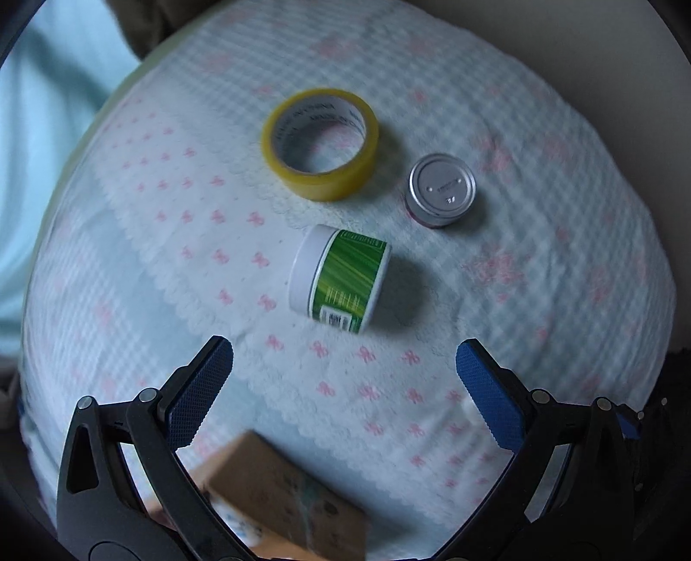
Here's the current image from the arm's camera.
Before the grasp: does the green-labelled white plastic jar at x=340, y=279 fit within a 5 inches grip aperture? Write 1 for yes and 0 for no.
1
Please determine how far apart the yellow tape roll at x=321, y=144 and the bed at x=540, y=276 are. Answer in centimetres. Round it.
23 centimetres.
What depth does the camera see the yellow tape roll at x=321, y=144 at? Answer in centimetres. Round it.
22 centimetres.
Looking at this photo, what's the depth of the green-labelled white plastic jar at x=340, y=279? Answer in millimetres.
153 millimetres.
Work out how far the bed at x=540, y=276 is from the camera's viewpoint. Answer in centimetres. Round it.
20 centimetres.
